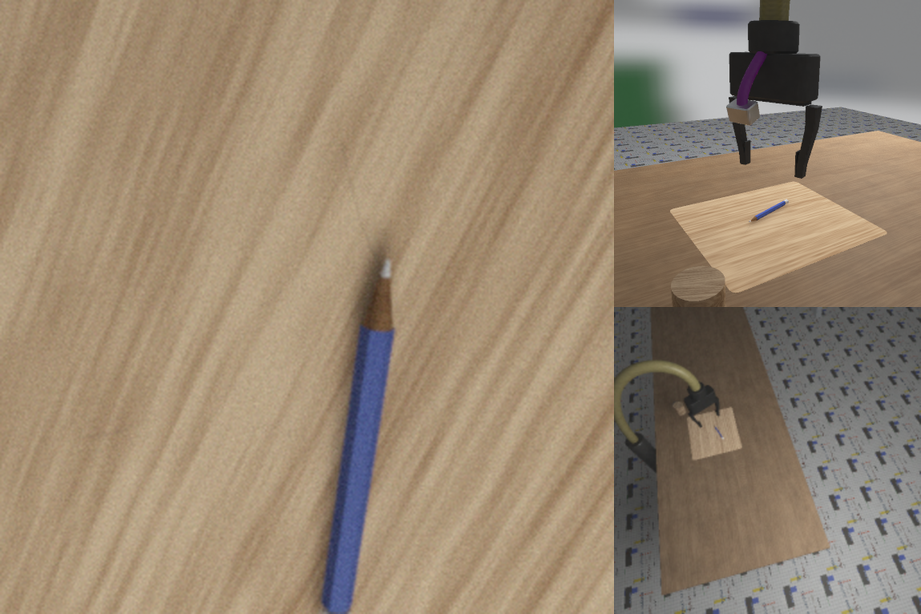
- Tell me the distance from the viewpoint to the pencil near (357,462). [millimetres]
- 183 mm
- Figure out whether pixel (88,188) or pixel (435,542) is nearer the camera.
- pixel (88,188)
- If I'm looking through this camera, how far away is pixel (530,57)? [millimetres]
- 165 mm
